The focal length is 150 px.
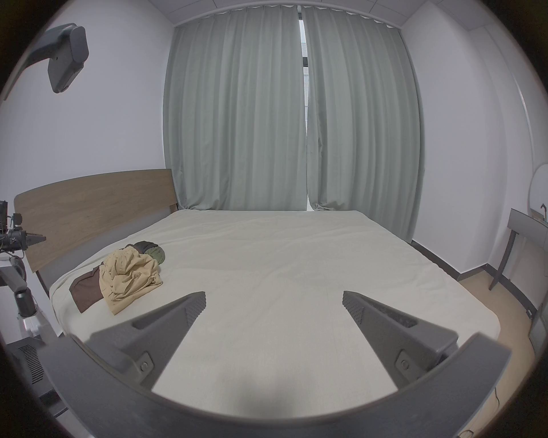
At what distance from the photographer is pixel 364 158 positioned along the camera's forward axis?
1242 mm

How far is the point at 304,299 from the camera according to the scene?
0.415m

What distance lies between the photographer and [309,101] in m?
1.126

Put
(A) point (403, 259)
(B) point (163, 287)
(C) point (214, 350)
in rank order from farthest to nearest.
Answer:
(A) point (403, 259) → (B) point (163, 287) → (C) point (214, 350)

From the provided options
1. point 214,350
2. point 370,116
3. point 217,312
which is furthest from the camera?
point 370,116

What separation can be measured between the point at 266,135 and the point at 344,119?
0.748 meters

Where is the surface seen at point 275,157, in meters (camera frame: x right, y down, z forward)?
(0.017, -0.578, 1.311)

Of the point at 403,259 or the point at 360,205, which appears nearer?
the point at 403,259

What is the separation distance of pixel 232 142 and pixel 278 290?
1.362m

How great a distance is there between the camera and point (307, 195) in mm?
1449

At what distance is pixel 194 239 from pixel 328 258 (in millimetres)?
748

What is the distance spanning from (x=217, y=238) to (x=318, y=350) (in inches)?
29.67

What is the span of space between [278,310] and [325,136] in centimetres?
138.8

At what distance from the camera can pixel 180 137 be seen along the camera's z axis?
4.162 ft

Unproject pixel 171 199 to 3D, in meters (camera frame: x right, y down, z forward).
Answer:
(-1.104, -0.221, 1.396)

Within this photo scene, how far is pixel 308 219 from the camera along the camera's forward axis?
116.4 cm

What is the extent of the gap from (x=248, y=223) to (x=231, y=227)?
13.9 centimetres

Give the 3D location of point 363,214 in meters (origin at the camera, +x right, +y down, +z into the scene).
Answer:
(0.878, -0.053, 1.315)

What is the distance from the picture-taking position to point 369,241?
768 mm

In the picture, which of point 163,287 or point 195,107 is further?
point 195,107

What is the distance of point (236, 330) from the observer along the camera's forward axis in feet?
1.052

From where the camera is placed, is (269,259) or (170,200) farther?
(170,200)

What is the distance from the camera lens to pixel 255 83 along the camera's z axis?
108.1 cm
